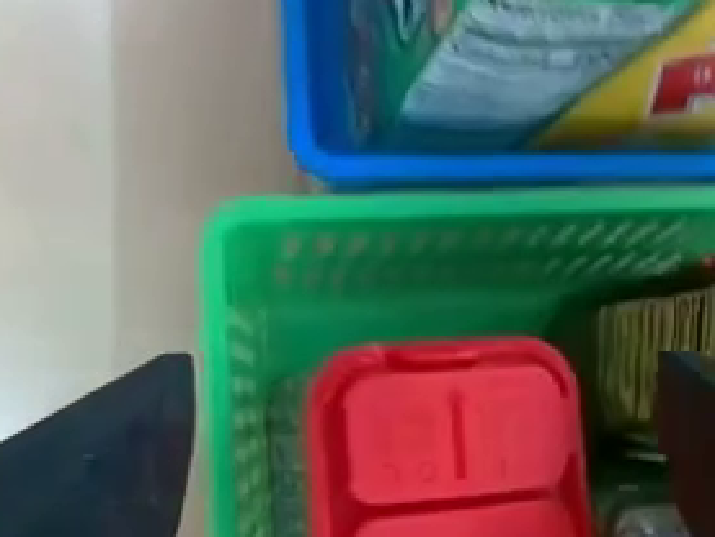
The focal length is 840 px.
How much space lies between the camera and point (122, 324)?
0.213m

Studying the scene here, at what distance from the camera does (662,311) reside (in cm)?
17.1

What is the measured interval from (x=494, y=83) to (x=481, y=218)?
0.030m

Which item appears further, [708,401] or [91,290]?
[91,290]

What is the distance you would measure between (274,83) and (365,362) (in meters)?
0.115

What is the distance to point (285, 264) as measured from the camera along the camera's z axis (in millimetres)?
186

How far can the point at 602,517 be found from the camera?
0.145m

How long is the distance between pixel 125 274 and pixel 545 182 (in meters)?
0.107

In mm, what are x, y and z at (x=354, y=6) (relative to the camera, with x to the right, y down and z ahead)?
(-1, -62, 199)

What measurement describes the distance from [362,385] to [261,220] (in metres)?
0.044

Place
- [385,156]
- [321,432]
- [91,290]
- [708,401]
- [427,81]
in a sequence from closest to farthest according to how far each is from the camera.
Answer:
[708,401], [321,432], [427,81], [385,156], [91,290]

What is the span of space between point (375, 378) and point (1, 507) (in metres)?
0.077

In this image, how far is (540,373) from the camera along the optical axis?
0.470 feet

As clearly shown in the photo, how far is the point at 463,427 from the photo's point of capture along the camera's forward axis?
0.138 meters

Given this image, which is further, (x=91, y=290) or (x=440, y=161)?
(x=91, y=290)

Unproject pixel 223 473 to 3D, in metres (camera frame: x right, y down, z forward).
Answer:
(-0.024, 0.036, 0.148)

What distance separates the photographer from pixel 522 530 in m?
0.137

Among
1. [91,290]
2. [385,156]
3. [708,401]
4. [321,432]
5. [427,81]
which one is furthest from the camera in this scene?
[91,290]

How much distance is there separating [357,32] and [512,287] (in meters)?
0.077

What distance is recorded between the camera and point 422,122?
0.584 ft

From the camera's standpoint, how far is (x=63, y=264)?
21.2 cm

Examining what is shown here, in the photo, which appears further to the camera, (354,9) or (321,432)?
(354,9)

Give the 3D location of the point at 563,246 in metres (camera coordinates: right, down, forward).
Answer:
(0.049, -0.005, 0.197)
